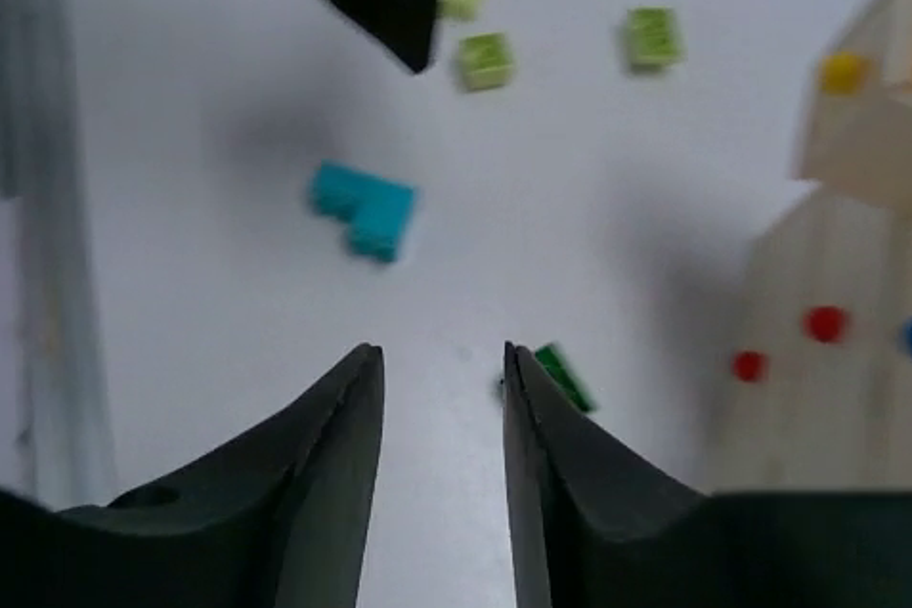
Operator: Which way should the wrist camera pan, left or right, to bring the red knob located at (825, 322) to the middle of the image?
Robot: right
Operator: If this image were a map with north pointing down, which of the red knob located at (825, 322) or the yellow knob located at (842, 77) would lie further north?
Robot: the red knob
Operator: Where, left or right, would the yellow knob located at (842, 77) be in a left-right mirrored copy of the picture?
Robot: left
